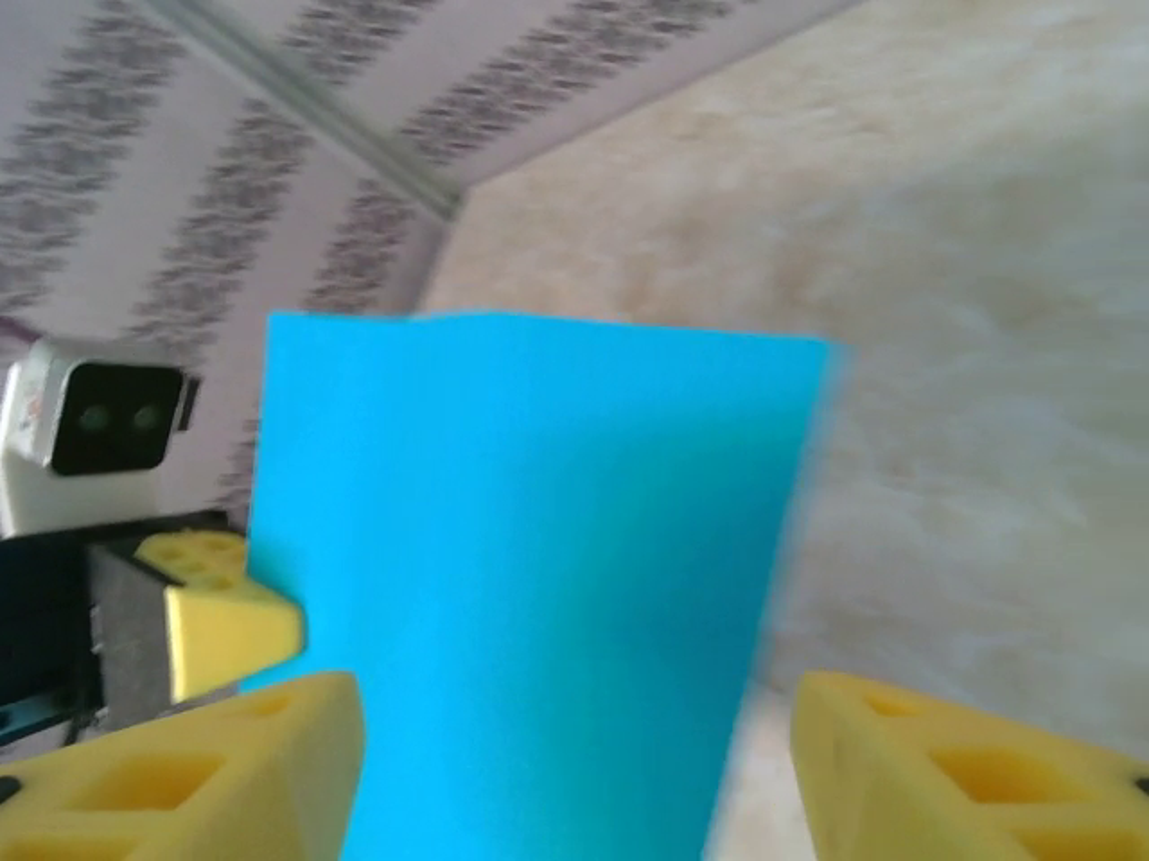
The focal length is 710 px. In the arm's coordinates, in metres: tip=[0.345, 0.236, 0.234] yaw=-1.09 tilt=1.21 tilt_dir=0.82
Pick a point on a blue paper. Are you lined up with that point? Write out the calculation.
Blue paper: pixel (604, 539)
Going straight down, the gripper lands at: (1037, 849)
Offset right in the image ~ -0.007 m
Offset up in the image ~ 0.034 m
Image right, in the arm's axes = (cos(yaw), sin(yaw)) = (cos(-1.09), sin(-1.09)) = (0.462, -0.887)
Image up, in the arm's axes = (-sin(yaw), cos(yaw)) = (0.887, 0.462)
Move = offset right * image right + offset up * image up = -0.007 * (0.462, -0.887) + 0.034 * (0.887, 0.462) = (0.027, 0.022) m
Goal = tip + move = (0.345, 0.236) + (0.027, 0.022) = (0.372, 0.258) m
Length of the move = sqrt(0.027**2 + 0.022**2) = 0.035 m
Lined up (within 0.02 m)? 0.035 >= 0.02, so no
